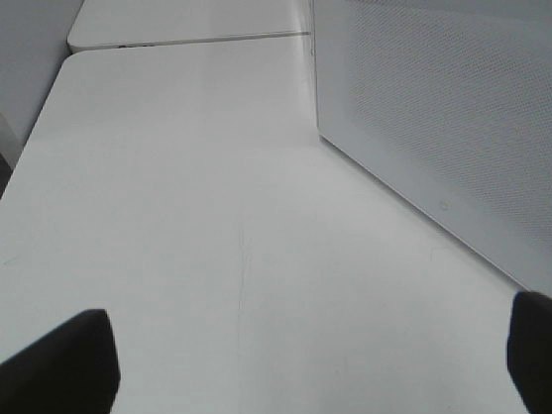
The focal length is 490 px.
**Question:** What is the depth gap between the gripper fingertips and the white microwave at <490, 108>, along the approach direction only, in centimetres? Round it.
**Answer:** 24

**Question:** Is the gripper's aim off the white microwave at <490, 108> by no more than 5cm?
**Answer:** no

